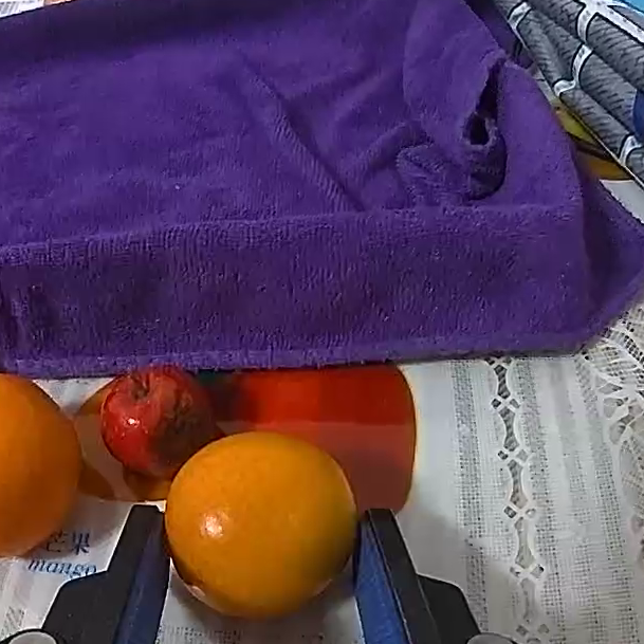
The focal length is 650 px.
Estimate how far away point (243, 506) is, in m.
0.105
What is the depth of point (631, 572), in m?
0.112
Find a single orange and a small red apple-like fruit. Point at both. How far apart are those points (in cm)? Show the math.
Single orange: at (260, 526), depth ≈ 10.4 cm
Small red apple-like fruit: at (160, 420), depth ≈ 13.4 cm
Gap in the image plane ≈ 2.5 cm
Depth gap = 13.4 − 10.4 = 3.0 cm
Total distance = √(gap in the image plane² + depth gap²) = √(2.5² + 3.0²) = 3.9 cm
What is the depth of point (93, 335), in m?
0.155
